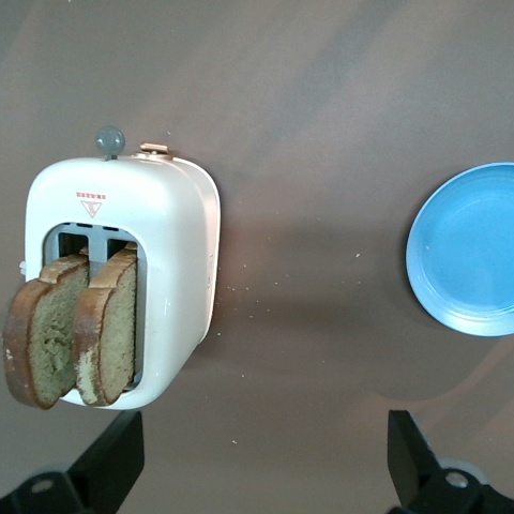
If the toaster must leave the photo by the nearest side, which way does it travel, left or right?
[A] left
[B] right
=> A
Mirror this picture across its vertical midline: is the toaster now right or left of centre?
[A] left
[B] right
=> B
Could the gripper sweep through the whole right half of the photo and hit the blue plate at pixel (498, 245)?
[A] yes
[B] no
=> A
